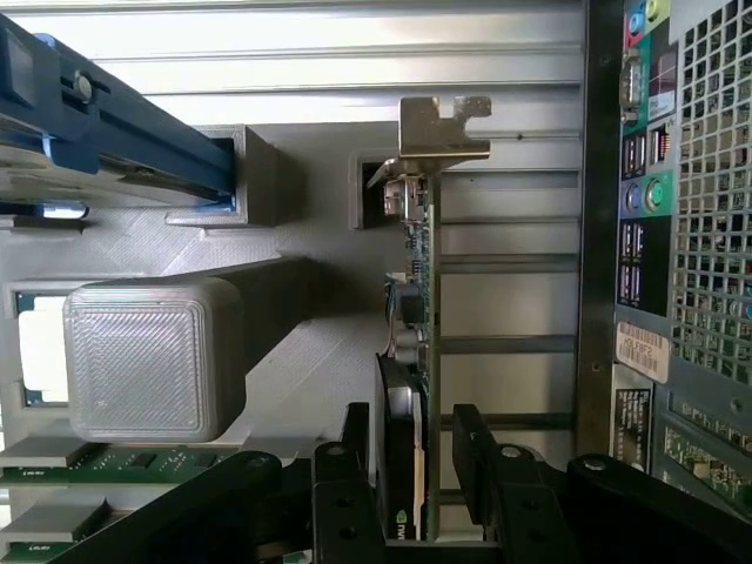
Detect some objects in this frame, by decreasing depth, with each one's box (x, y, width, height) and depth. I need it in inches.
grey plastic block: [0, 492, 109, 51]; 8.6 in
green circuit board: [0, 445, 236, 41]; 8.4 in
grey plastic block: [0, 436, 96, 32]; 8.3 in
green circuit board: [409, 222, 25, 165]; 5.8 in
blue plastic device: [0, 15, 235, 188]; 3.3 in
grey plastic block: [63, 258, 252, 185]; 3.1 in

